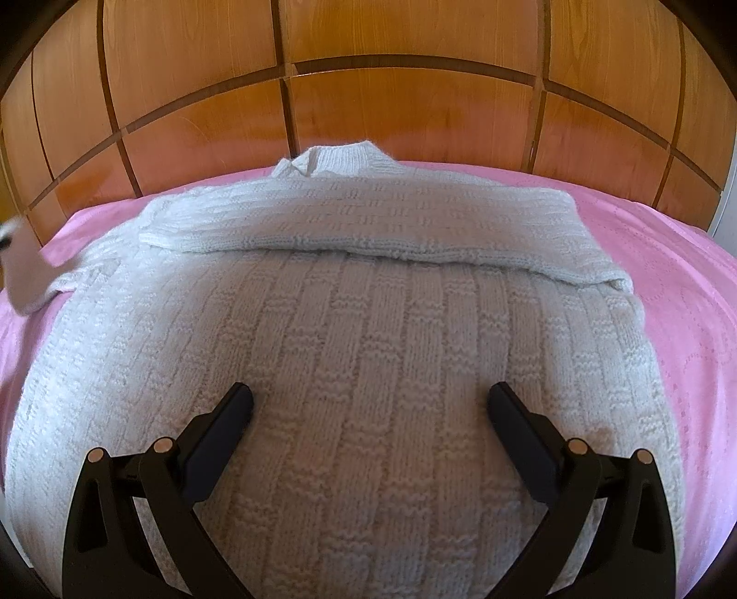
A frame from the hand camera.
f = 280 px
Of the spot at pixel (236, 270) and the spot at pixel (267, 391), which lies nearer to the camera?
The spot at pixel (267, 391).

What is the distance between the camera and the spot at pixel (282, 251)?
6.8 inches.

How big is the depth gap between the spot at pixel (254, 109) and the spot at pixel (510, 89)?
1.9 inches.

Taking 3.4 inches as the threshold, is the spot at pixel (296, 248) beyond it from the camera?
Yes.

